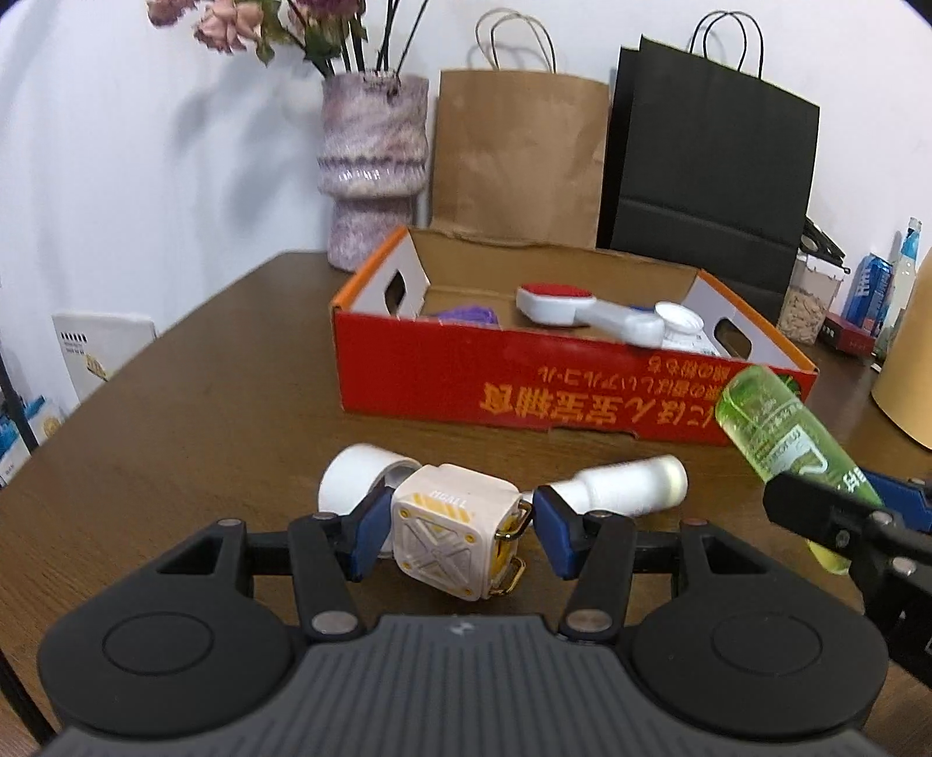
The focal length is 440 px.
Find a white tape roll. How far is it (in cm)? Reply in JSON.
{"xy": [360, 466], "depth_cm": 17.1}
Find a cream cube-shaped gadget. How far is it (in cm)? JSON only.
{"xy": [458, 522], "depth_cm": 13.6}
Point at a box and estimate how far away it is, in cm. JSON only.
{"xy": [519, 374], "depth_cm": 24.6}
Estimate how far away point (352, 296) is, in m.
0.253
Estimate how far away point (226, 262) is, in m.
0.631
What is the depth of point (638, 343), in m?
0.224
